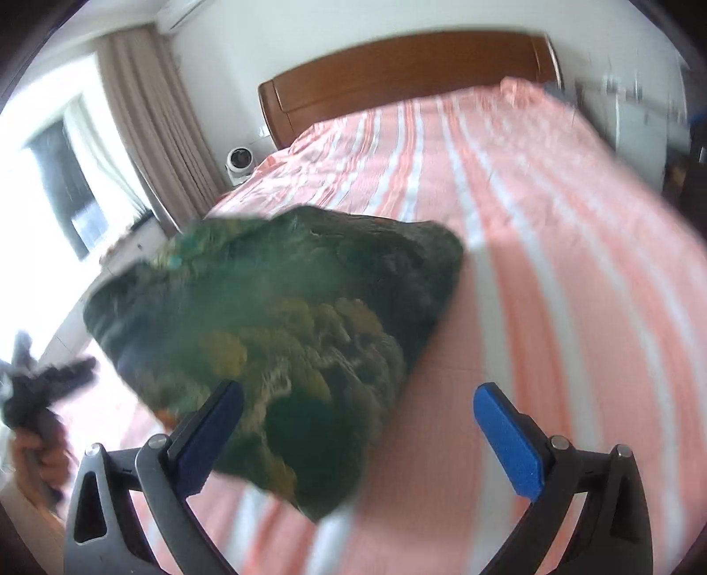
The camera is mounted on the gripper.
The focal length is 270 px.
Query: Estimate how far point <548, 411> lies from the brown wooden headboard at pixel <397, 75> in the physical scene. Use m. Leave out the unit.
Result: 1.672
Query: What's the z-distance of the small white fan at pixel <240, 164> from the camera in m? Leave out the unit.
Result: 1.739
Query: Depth of point <506, 172> from the viewer in m? Leave out the unit.
Result: 0.509
